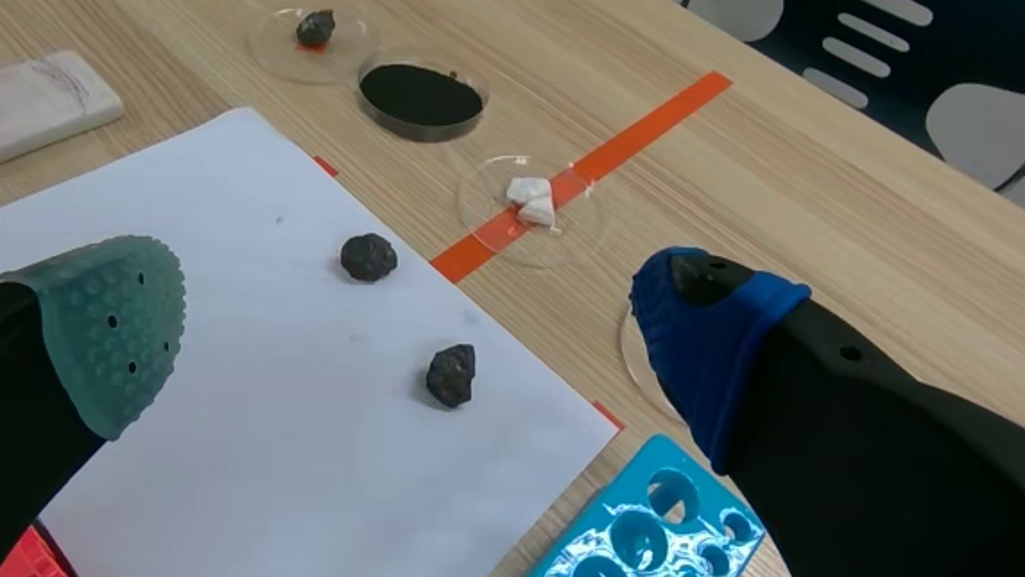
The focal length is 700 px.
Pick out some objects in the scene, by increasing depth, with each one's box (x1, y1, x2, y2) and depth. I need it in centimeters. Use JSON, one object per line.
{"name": "dark rock", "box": [426, 344, 475, 409], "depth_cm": 32.7}
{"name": "dark rock", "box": [340, 233, 398, 283], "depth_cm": 36.5}
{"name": "clear petri dish", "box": [620, 303, 677, 414], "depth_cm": 37.6}
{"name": "white stone", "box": [518, 195, 556, 228], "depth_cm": 41.4}
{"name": "clear petri dish", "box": [459, 154, 604, 269], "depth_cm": 42.1}
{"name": "white stone", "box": [505, 177, 552, 206], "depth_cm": 42.2}
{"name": "black powder dish", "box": [358, 57, 487, 143], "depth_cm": 47.1}
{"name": "dark rock", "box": [296, 9, 335, 48], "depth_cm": 48.6}
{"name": "clear petri dish", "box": [247, 2, 380, 84], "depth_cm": 49.0}

